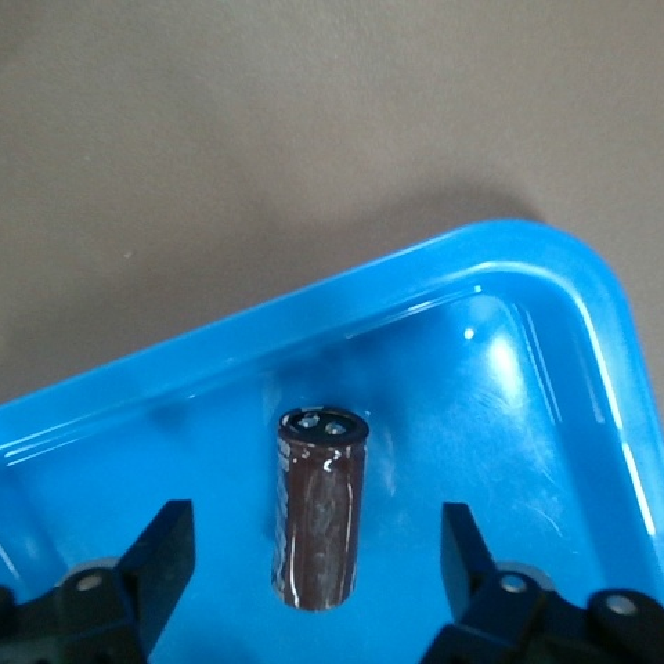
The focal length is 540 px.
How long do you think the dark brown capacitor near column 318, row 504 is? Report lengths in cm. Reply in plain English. Tip to tip, the dark brown capacitor near column 318, row 504 measures about 6.7 cm.
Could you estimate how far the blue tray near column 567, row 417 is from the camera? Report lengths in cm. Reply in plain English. The blue tray near column 567, row 417 has a depth from the camera of 17.8 cm.
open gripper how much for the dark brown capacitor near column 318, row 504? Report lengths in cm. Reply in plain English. The real width of the dark brown capacitor near column 318, row 504 is roughly 2.7 cm.
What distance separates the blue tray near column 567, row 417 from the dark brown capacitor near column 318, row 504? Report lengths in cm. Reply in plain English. The segment joining the blue tray near column 567, row 417 and the dark brown capacitor near column 318, row 504 has a length of 8.7 cm.
